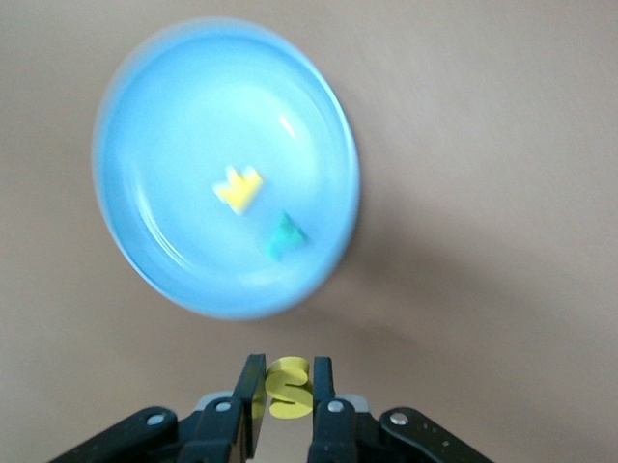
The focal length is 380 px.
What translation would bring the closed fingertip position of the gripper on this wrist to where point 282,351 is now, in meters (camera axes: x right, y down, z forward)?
(-0.013, 0.029, 0.130)

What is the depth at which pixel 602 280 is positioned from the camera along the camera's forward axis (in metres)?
0.229

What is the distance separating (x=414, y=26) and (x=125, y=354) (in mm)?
348

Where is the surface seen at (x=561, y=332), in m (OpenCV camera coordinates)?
(0.162, 0.063, 0.240)

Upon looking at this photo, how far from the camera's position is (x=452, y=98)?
23.2 cm

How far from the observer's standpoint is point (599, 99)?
8.38 inches

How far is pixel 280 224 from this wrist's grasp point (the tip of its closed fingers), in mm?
124

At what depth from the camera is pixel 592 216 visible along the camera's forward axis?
0.736ft

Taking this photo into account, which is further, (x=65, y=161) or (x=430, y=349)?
(x=65, y=161)

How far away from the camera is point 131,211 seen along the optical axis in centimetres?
28.9

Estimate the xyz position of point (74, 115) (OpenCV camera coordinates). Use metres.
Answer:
(-0.194, -0.098, 0.303)

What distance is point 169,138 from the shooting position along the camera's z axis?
27.6 cm

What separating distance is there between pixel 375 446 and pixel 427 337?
17.0cm

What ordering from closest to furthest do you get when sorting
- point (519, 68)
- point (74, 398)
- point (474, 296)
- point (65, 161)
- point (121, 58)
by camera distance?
point (519, 68) → point (474, 296) → point (121, 58) → point (65, 161) → point (74, 398)

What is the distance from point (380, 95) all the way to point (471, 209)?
9.4 cm

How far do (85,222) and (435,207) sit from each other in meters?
0.286

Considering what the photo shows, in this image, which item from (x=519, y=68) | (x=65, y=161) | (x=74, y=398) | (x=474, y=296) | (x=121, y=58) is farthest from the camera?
(x=74, y=398)

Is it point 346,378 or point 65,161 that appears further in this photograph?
point 65,161

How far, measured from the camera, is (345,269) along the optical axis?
26.9 centimetres

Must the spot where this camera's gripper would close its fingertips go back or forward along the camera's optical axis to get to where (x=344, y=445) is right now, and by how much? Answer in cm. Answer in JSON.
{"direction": "back", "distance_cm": 7.3}

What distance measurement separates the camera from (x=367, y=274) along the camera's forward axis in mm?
266

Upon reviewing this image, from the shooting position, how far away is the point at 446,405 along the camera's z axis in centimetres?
26.9

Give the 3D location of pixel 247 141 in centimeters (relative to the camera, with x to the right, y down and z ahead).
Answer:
(-4.5, -6.6, 26.2)

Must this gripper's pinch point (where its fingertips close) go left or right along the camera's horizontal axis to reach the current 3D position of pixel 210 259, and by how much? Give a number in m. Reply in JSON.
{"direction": "left", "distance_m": 0.068}

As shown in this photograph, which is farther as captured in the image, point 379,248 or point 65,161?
point 65,161

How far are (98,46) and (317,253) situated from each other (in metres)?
0.232

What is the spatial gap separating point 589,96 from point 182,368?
352 mm
